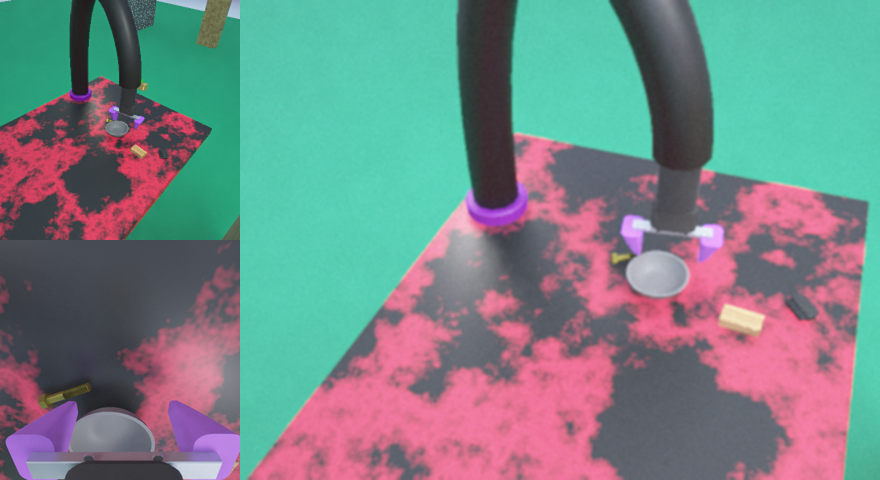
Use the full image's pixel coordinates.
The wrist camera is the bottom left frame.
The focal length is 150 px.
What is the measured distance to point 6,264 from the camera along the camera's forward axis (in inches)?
4.02

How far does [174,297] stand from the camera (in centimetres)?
10.7

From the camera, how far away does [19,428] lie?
0.164 m

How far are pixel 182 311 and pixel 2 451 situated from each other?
0.243 m

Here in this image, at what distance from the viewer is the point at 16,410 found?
0.154 meters

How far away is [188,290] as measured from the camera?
0.105 meters

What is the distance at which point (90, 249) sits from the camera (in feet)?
0.319

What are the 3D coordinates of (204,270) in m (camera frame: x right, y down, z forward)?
(0.055, -0.059, 0.100)

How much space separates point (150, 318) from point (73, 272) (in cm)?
6.1

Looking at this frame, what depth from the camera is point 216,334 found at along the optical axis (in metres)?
0.116

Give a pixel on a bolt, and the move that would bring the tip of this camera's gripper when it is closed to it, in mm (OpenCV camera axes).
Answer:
[66,394], offset (-49, -8, 9)

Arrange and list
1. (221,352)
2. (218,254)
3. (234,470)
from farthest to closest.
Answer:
1. (234,470)
2. (221,352)
3. (218,254)

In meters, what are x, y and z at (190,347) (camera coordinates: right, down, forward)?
(0.056, -0.010, 0.121)

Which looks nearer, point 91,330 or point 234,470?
point 91,330

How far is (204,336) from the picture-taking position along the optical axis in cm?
11.7

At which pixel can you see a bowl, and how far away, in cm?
(111, 432), 15.6 cm

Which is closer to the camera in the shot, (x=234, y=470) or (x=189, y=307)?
(x=189, y=307)

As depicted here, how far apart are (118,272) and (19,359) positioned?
10.7 centimetres

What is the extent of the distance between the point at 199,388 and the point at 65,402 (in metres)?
0.126
